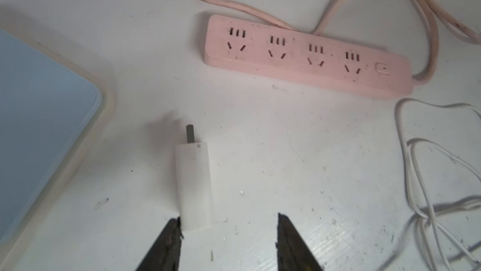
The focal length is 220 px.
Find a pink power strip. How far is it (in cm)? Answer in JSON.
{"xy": [246, 46], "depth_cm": 21.5}
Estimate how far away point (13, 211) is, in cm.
15.6
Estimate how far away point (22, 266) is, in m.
0.173
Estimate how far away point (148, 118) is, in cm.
21.3
